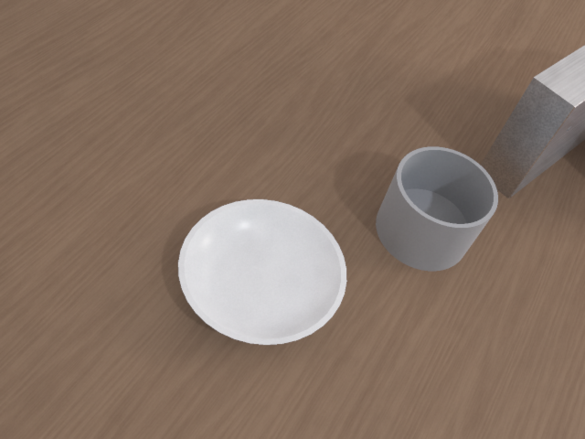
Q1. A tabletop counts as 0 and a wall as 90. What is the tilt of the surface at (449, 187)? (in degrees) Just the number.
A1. 90

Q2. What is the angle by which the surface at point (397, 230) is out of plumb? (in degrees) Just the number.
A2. 0

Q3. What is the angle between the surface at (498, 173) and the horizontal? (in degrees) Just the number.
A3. 90

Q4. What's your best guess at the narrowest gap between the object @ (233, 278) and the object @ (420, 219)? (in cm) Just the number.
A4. 3

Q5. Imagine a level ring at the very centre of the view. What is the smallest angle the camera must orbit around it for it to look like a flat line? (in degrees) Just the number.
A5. 53

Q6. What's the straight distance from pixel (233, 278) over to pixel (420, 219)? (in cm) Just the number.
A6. 10

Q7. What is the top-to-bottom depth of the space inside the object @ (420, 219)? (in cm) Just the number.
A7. 4

